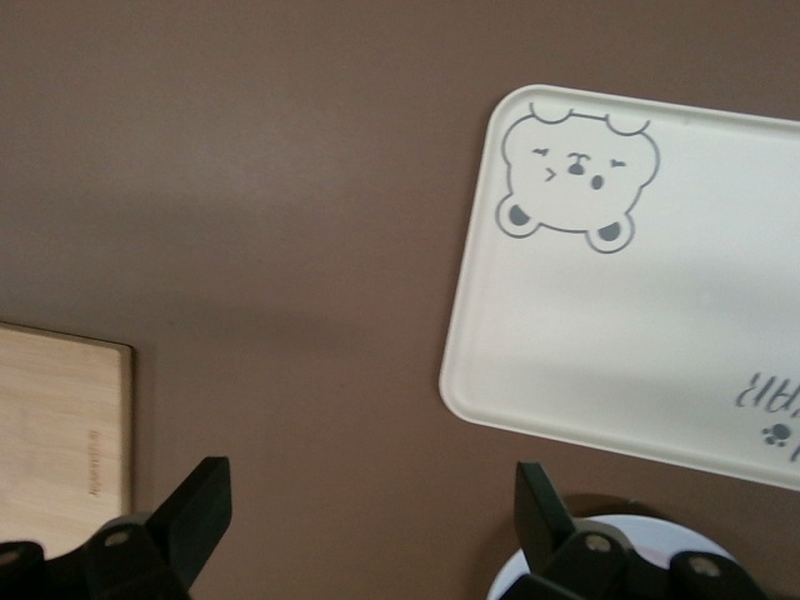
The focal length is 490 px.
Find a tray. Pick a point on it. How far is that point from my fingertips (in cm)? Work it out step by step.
Where the fingertips would meet: pixel (373, 488), depth ≈ 16.4 cm
Tray: pixel (626, 319), depth ≈ 37.9 cm
Forward = object depth − fingertip depth = 37.9 − 16.4 = 21.5 cm
Right of the fingertips ≈ 18.5 cm
Down from the fingertips ≈ -5.1 cm
Distance = √(forward² + right² + down²) = √(21.5² + 18.5² + (-5.1)²) = 28.8 cm
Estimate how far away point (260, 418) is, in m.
0.441
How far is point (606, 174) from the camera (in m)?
0.363
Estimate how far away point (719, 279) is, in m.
0.364
